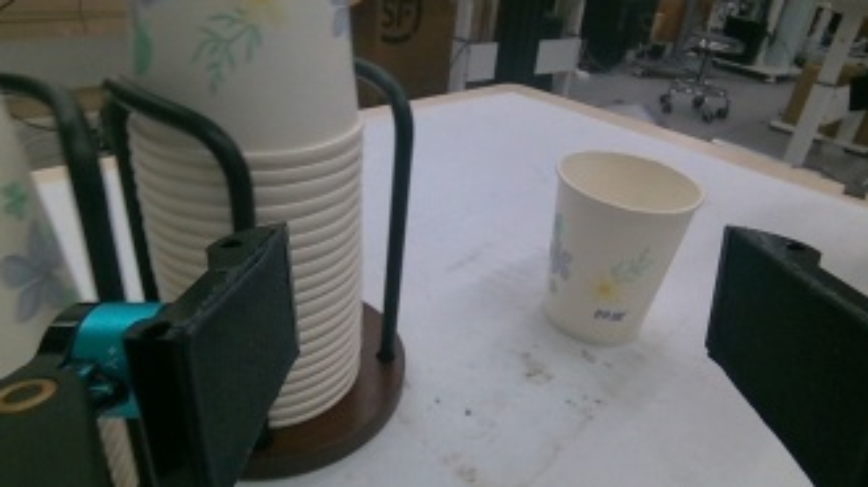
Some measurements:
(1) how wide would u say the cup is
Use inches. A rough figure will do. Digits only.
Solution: 2
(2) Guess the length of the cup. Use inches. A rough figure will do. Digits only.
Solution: 4
